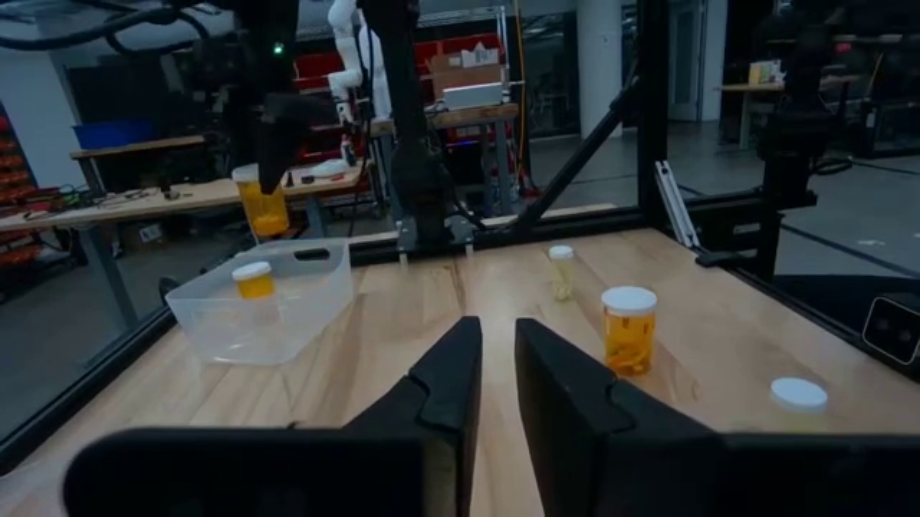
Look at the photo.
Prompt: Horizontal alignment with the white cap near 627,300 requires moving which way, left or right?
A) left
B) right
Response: B) right

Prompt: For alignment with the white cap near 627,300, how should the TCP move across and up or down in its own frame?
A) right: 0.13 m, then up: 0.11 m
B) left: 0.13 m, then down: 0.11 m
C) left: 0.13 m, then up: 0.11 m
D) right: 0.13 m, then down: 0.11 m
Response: D) right: 0.13 m, then down: 0.11 m

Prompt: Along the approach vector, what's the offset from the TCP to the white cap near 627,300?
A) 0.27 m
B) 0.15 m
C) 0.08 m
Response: A) 0.27 m

